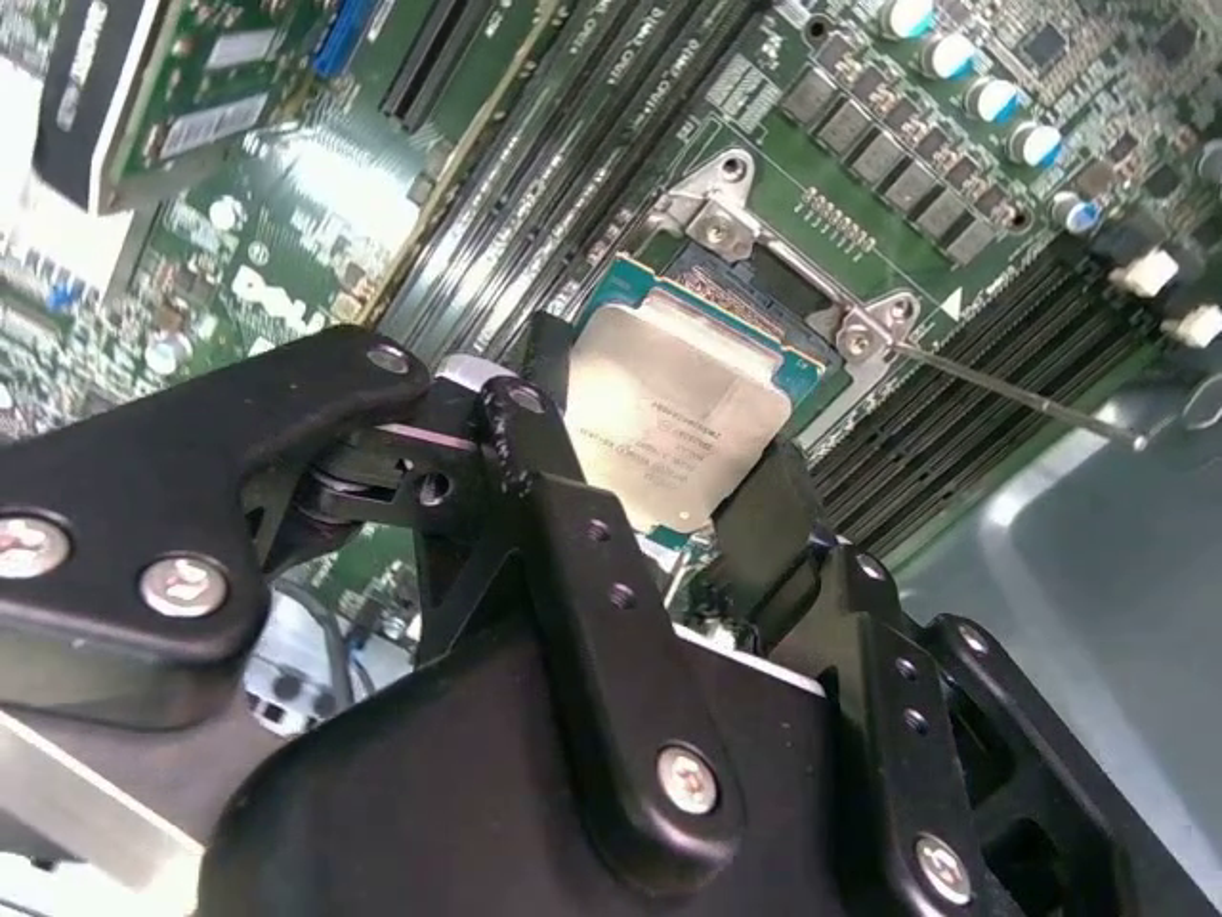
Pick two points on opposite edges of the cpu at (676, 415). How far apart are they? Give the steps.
Actual span ≈ 4.2 cm
Edge pixels: (572, 360), (759, 460)
Apparent span = √((759 − 572)² + (460 − 360)²) = 212 px
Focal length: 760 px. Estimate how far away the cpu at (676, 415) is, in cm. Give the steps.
Depth = focal length × actual span ÷ apparent span = 760 × 4.2 ÷ 212 = 15.1 cm
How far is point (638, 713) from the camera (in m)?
0.07
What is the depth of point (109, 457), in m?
0.07
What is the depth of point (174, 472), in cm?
6.9
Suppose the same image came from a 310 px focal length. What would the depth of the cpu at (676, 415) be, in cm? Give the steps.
Depth = focal length × actual span ÷ apparent span = 310 × 4.2 ÷ 212 = 6.1 cm
